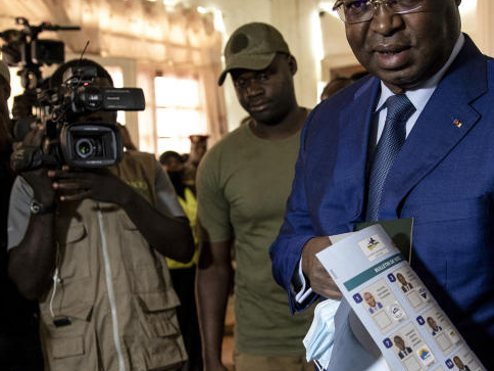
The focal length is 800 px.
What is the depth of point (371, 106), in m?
1.169
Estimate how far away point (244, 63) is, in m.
1.923
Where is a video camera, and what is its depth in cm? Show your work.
Location: (71, 127)
Edges: (17, 171), (139, 88)
Apparent span = √((139 − 17)² + (171 − 88)²) = 148 px
Actual span ≈ 30.5 cm
Depth = focal length × actual span ÷ apparent span = 800 × 30.5 ÷ 148 = 164.9 cm
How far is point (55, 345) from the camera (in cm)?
174.5
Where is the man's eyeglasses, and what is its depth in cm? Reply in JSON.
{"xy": [387, 0], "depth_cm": 103.9}
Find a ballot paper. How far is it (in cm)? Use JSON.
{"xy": [392, 351], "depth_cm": 88.1}
